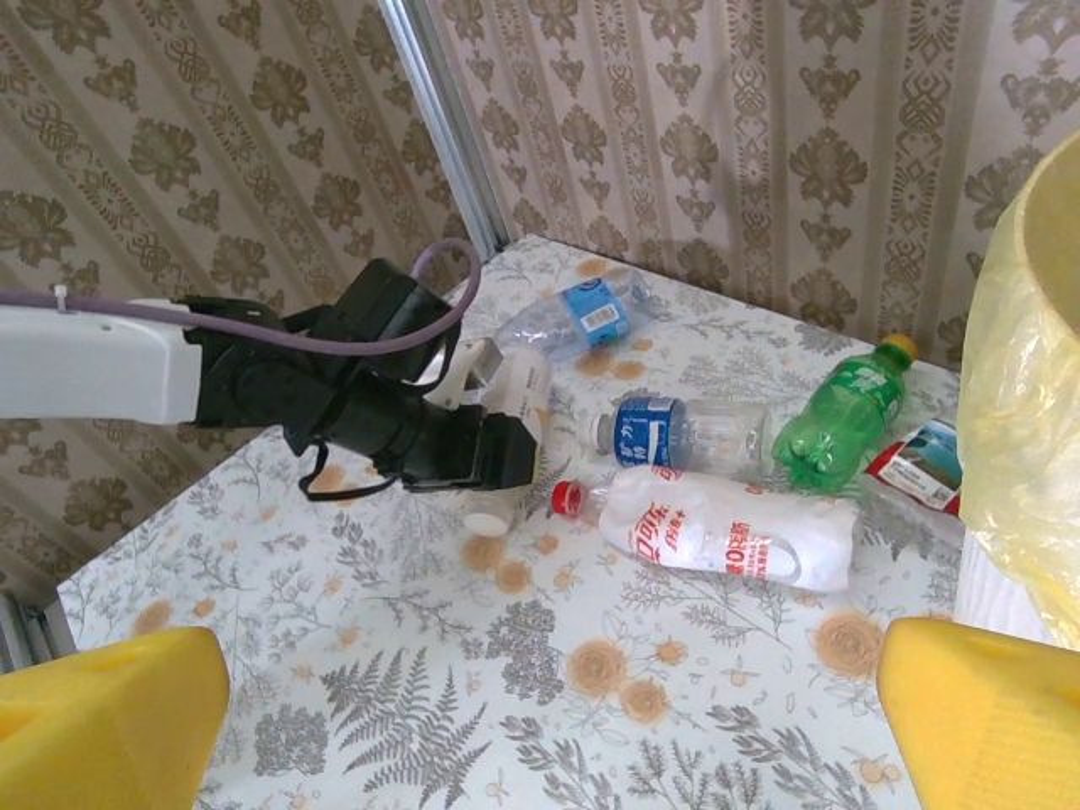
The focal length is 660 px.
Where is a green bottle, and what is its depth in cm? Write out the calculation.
Pixel: (827, 442)
Opposite edges: (820, 385), (881, 438)
Size in pixels = √((881 − 820)² + (438 − 385)²) = 81 px
Actual size ≈ 6.0 cm
Depth = focal length × actual size / size in pixels = 660 × 6.0 / 81 = 48.9 cm
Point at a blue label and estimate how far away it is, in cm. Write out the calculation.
Pixel: (594, 304)
Opposite edges: (579, 321), (617, 299)
Size in pixels = √((617 − 579)² + (321 − 299)²) = 44 px
Actual size ≈ 4.6 cm
Depth = focal length × actual size / size in pixels = 660 × 4.6 / 44 = 69.0 cm
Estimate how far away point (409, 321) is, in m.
0.419
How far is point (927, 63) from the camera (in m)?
0.450
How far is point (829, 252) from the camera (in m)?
0.604
